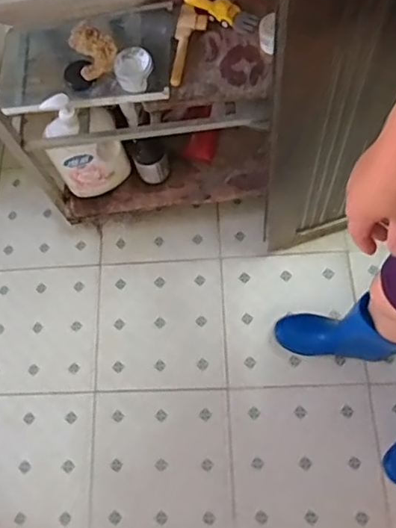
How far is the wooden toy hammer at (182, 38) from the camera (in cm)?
106.2
